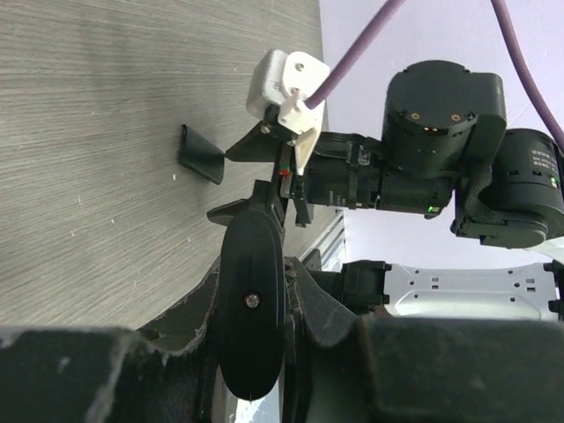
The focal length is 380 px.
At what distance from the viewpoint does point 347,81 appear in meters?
0.787

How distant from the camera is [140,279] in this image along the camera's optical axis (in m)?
0.303

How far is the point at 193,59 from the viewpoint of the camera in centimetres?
36.9

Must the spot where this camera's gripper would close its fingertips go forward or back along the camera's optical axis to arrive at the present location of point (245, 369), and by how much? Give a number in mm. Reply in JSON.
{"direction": "back", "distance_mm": 63}

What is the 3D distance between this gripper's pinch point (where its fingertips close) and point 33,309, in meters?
0.163

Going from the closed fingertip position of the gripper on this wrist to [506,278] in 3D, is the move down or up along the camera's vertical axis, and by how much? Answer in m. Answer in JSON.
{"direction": "down", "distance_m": 0.063}

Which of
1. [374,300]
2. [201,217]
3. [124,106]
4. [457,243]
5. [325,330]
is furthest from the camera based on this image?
[457,243]

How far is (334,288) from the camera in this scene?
0.580 meters

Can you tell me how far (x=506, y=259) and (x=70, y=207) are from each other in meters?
0.809

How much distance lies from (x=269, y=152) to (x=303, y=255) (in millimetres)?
320

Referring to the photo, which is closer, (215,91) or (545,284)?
(215,91)

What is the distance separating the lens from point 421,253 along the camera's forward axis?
84.6cm

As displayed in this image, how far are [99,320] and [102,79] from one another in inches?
6.82

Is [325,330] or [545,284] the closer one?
[325,330]

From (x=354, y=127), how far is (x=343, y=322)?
0.768 m

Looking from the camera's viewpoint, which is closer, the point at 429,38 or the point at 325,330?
the point at 325,330

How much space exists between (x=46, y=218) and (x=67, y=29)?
12.5 cm

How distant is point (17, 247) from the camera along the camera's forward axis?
0.212 m

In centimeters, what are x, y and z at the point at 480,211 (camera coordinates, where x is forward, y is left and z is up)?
(27.4, -14.1, 0.0)

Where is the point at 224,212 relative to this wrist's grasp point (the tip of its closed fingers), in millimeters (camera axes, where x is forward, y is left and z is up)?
(197, 44, 18)

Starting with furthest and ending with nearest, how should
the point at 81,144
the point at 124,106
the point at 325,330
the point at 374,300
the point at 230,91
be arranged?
1. the point at 374,300
2. the point at 230,91
3. the point at 124,106
4. the point at 81,144
5. the point at 325,330

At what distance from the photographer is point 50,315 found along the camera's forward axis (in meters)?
0.232

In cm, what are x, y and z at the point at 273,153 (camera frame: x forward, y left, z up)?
(37.5, 0.9, 5.7)

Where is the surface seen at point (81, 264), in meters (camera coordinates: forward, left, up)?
(0.252, 0.137, -0.036)

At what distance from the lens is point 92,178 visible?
261 mm

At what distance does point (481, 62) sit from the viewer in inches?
27.63

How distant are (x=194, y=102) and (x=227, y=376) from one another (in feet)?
1.073
